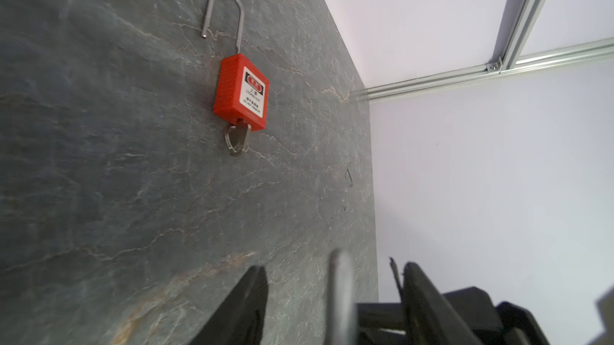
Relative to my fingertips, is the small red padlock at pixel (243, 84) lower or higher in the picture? higher
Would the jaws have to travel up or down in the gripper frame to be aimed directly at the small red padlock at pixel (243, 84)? up
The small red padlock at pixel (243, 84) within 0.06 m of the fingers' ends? no
